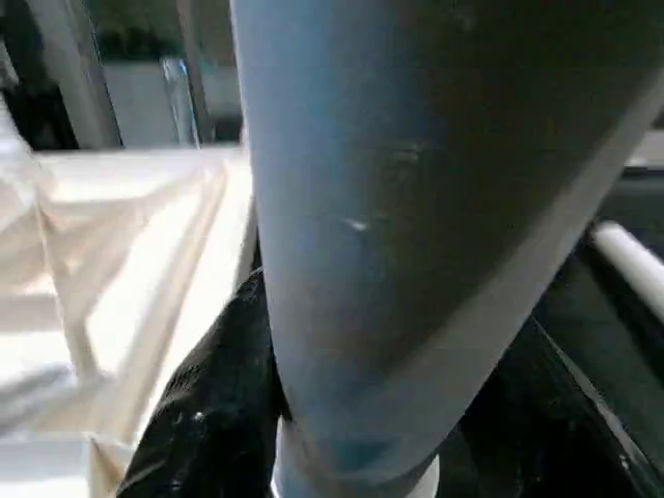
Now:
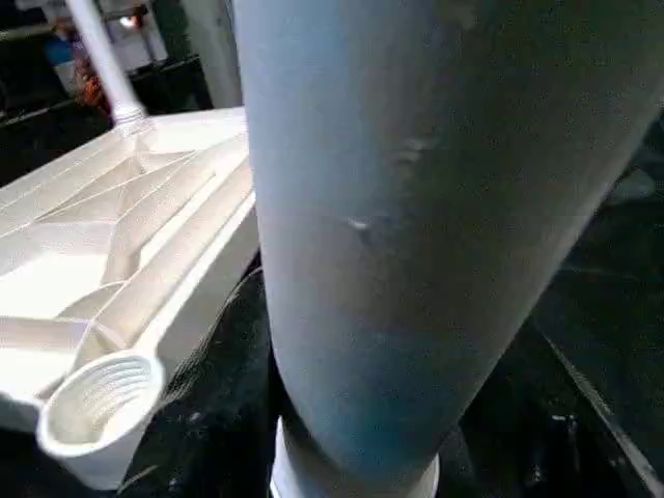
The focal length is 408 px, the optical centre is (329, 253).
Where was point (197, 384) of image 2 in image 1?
on the gripper
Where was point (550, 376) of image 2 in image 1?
on the gripper
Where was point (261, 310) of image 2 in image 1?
on the gripper
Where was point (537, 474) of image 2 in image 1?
on the gripper
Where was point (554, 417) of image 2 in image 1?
on the gripper
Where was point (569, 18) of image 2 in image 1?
on the gripper
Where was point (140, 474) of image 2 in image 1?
on the gripper
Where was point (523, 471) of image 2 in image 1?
on the gripper
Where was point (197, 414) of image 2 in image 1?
on the gripper
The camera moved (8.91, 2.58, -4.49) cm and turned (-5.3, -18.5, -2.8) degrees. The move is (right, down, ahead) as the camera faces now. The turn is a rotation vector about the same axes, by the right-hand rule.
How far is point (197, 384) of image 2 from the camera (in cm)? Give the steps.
Match in image 1: it moves with the camera, so can't triangulate
Depth by eye: about 6.5 cm
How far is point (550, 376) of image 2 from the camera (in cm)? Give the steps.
Match in image 1: it moves with the camera, so can't triangulate
Depth by eye: about 6.9 cm
